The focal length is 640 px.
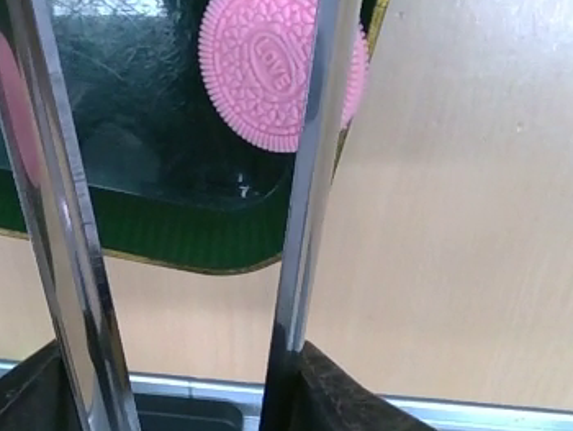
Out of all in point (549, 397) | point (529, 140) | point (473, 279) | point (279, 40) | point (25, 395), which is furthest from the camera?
point (549, 397)

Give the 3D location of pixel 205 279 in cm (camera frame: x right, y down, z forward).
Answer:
(-2.8, 2.2, 22.0)

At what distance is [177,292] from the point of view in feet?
0.733

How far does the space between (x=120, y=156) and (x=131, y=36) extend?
37mm

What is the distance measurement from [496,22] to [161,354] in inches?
6.28

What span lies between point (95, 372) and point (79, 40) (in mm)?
99

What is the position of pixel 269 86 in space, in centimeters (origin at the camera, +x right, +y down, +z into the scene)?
(-0.5, -3.1, 15.8)

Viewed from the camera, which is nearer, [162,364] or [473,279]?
[473,279]

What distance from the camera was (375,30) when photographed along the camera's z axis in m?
0.147

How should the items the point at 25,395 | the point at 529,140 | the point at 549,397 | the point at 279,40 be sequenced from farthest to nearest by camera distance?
1. the point at 549,397
2. the point at 529,140
3. the point at 279,40
4. the point at 25,395

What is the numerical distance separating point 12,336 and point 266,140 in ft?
0.473

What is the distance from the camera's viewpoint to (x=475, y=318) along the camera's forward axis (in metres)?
0.225

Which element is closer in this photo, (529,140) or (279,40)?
(279,40)

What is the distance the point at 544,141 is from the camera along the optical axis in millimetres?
188

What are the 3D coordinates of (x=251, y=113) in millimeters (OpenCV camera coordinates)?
(-9, -25, 163)

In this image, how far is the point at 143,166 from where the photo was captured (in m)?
0.192

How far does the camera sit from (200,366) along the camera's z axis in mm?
245

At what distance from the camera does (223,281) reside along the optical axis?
220mm

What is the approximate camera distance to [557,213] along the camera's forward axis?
0.201 m

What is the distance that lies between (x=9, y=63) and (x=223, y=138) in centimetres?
10.3

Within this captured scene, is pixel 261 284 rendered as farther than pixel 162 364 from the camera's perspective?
No

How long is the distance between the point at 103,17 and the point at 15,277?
0.343ft

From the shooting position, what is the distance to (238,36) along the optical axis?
156 mm
